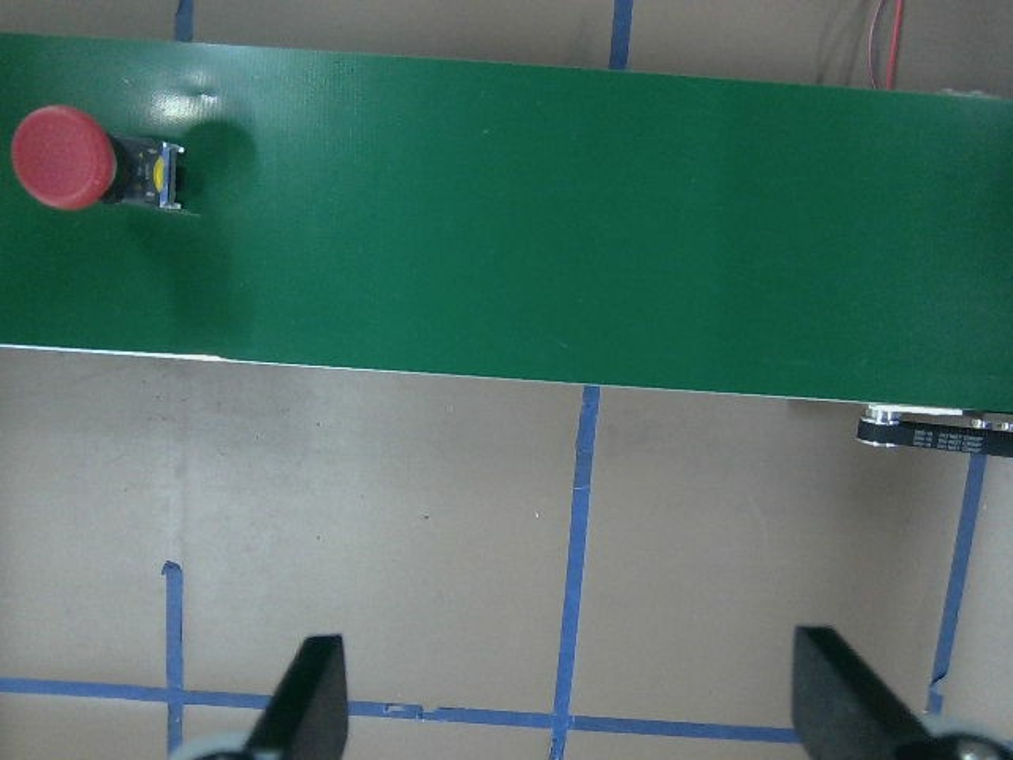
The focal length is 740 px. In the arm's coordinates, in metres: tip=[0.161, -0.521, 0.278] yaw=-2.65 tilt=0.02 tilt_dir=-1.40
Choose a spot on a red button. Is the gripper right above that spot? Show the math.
Red button: pixel (60, 155)
Going straight down, the gripper lands at: (531, 442)
Gap right in the image: about -0.184 m
Gap up in the image: about 0.140 m
Image right, in the arm's axes = (cos(yaw), sin(yaw)) = (cos(-2.65), sin(-2.65)) = (-0.882, -0.472)
Image up, in the arm's axes = (-sin(yaw), cos(yaw)) = (0.472, -0.882)
Move = gap right * image right + gap up * image up = -0.184 * (-0.882, -0.472) + 0.140 * (0.472, -0.882) = (0.228, -0.037) m
Target = tip + move = (0.161, -0.521) + (0.228, -0.037) = (0.389, -0.558) m
Length of the move = sqrt(0.228^2 + (-0.037)^2) = 0.231 m
Lined up (within 0.02 m)? 0.231 >= 0.02, so no
